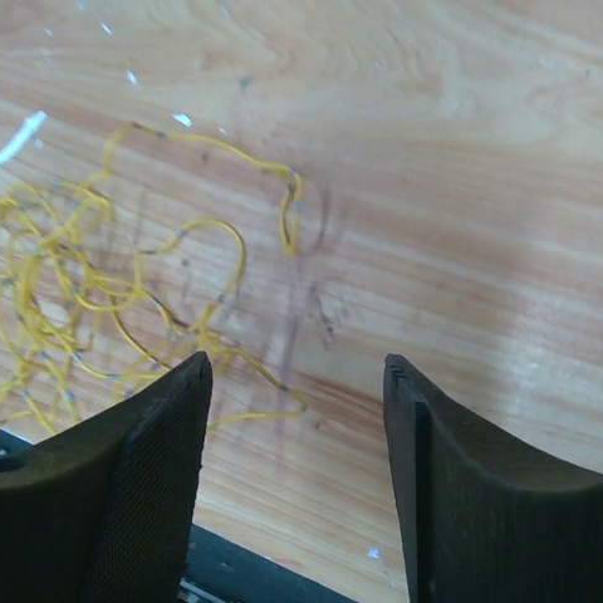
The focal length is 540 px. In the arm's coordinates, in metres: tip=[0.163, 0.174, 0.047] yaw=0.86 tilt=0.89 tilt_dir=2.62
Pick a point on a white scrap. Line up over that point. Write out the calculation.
White scrap: pixel (34, 119)
Going straight down, the gripper lands at: (326, 355)
Error right in the image ~ -0.113 m
Error up in the image ~ 0.087 m
Image right, in the arm's axes = (cos(yaw), sin(yaw)) = (cos(0.86), sin(0.86)) = (0.652, 0.758)
Image up, in the arm's axes = (-sin(yaw), cos(yaw)) = (-0.758, 0.652)
Move = error right * image right + error up * image up = -0.113 * (0.652, 0.758) + 0.087 * (-0.758, 0.652) = (-0.140, -0.029) m
Target = tip + move = (0.163, 0.174) + (-0.140, -0.029) = (0.023, 0.145) m
Length of the move = sqrt((-0.140)**2 + (-0.029)**2) = 0.143 m
Lined up before moving (within 0.02 m)? 0.143 >= 0.02, so no
